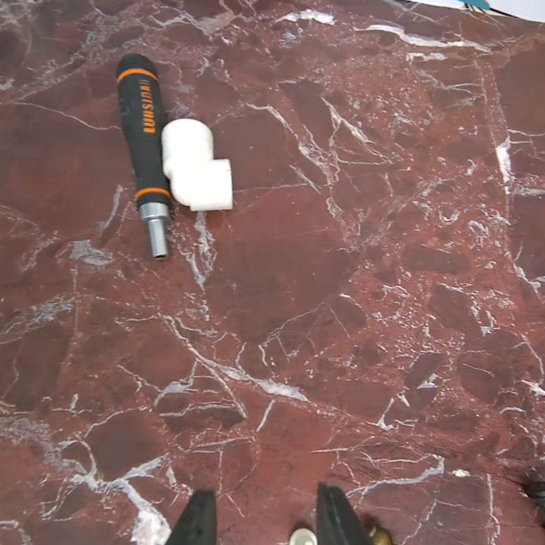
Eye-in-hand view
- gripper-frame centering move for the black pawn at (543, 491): Right: 17.5 centimeters; down: 12.1 centimeters
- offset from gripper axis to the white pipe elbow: Left: 4.7 centimeters; up: 3.9 centimeters
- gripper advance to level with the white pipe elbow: 20.7 centimeters
